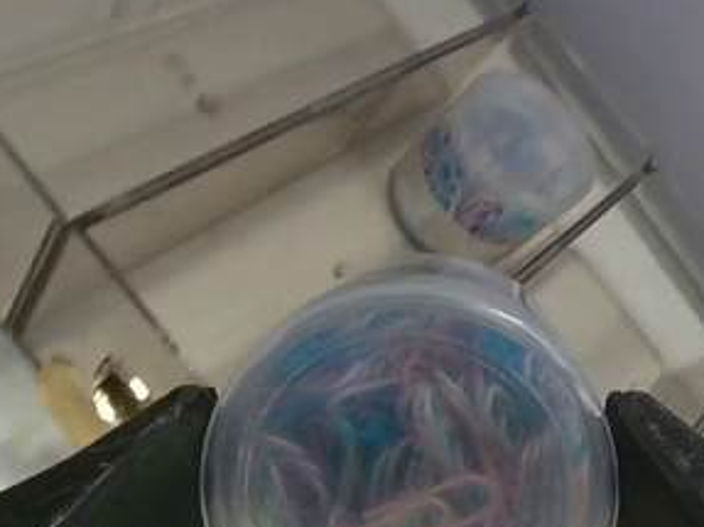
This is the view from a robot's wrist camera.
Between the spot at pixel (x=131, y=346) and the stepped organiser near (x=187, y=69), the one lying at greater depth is the stepped organiser near (x=187, y=69).
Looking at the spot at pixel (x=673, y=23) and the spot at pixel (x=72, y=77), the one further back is the spot at pixel (x=673, y=23).
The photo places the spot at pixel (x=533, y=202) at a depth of 333mm.
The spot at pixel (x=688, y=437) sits 113mm from the camera.
